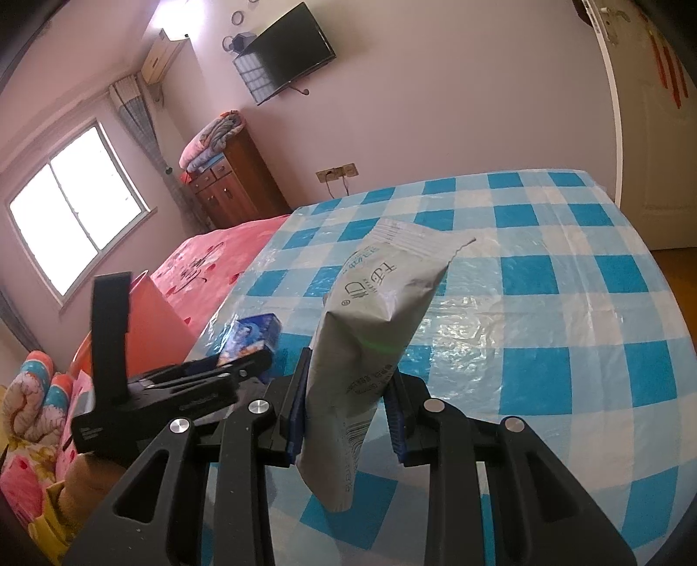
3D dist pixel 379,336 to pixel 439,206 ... 13.5 in.
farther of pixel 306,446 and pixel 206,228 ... Pixel 206,228.
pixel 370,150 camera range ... 59.3 in.
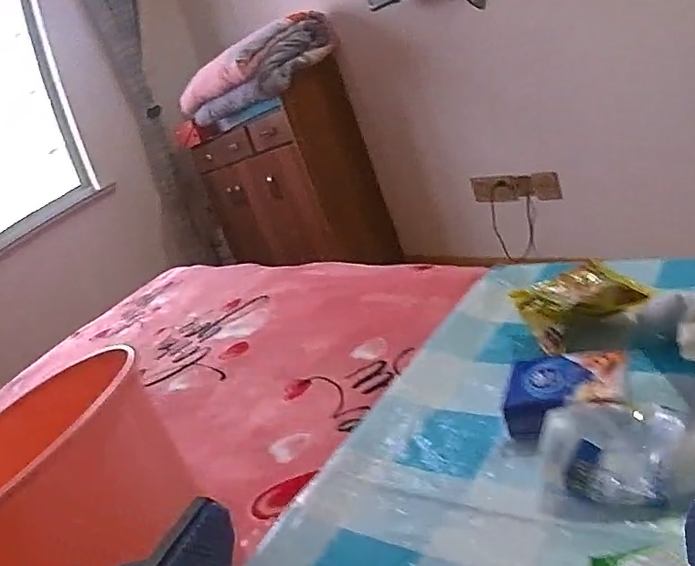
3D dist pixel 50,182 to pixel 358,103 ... 66.0 in.
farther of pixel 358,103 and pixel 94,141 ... Pixel 94,141.
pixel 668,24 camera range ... 45.1 in.
